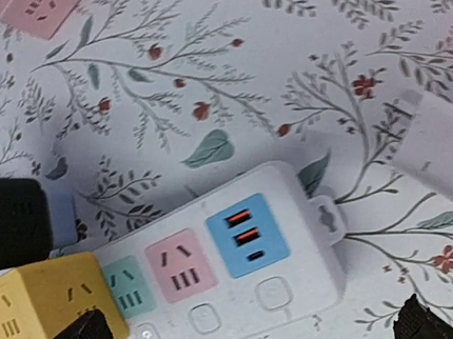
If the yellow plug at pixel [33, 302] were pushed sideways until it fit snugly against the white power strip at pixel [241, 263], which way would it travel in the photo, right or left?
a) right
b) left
a

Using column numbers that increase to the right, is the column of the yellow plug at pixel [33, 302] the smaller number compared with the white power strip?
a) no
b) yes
b

